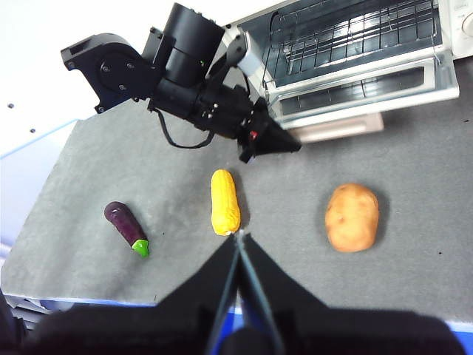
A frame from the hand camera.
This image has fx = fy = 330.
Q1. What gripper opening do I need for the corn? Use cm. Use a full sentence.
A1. Width-wise, the corn comes in at 4.1 cm.

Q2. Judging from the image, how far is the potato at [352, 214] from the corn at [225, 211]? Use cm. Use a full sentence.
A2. Going straight from the potato at [352, 214] to the corn at [225, 211] covers 19.7 cm.

